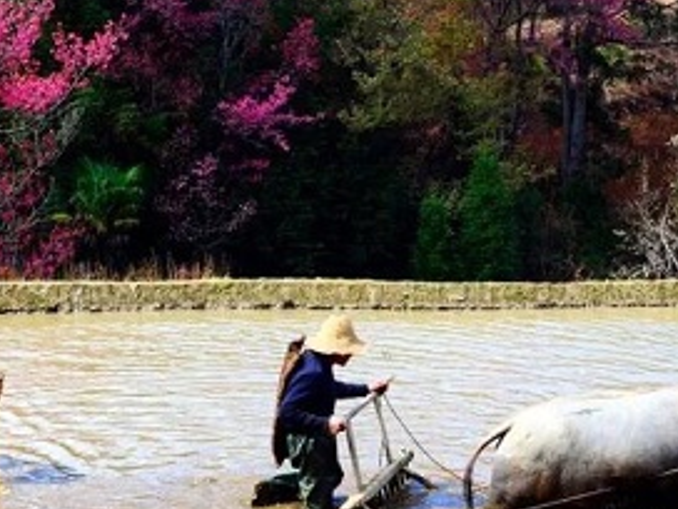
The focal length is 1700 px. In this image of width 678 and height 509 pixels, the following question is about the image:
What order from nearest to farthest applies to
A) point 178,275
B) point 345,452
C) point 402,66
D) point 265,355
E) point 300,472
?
point 300,472 → point 345,452 → point 265,355 → point 178,275 → point 402,66

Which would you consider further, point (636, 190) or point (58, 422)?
point (636, 190)

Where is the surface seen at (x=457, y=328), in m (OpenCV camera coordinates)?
(1.31, 0.81, 18.92)

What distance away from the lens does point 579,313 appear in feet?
66.6

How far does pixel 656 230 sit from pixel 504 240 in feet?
9.03

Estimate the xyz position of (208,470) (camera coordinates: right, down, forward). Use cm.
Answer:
(-94, 154, 1224)

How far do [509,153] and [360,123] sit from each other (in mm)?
3595

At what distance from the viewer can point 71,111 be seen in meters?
28.1

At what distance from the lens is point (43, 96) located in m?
27.0

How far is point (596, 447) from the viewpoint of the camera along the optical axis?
10.9m

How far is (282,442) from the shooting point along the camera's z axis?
11.0m

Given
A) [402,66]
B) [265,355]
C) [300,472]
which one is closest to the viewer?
[300,472]

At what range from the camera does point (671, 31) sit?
3706 centimetres

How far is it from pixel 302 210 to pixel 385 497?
19390 mm

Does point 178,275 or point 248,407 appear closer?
point 248,407

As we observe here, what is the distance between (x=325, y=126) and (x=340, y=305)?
11.6 metres

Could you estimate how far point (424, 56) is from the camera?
104 ft

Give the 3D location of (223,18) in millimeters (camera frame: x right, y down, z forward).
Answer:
(-2089, -4248, 30416)

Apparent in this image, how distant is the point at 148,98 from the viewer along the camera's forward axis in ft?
98.8

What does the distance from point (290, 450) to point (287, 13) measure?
21.5 m

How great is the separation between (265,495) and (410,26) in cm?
2174

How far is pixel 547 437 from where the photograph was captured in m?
11.0

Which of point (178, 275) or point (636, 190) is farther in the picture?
point (636, 190)
